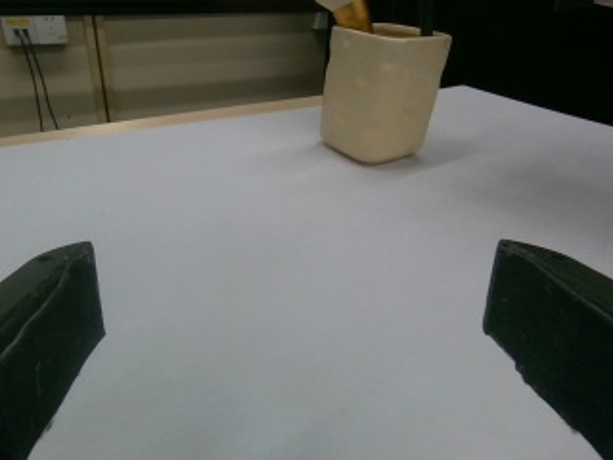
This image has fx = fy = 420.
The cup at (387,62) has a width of 94 mm.
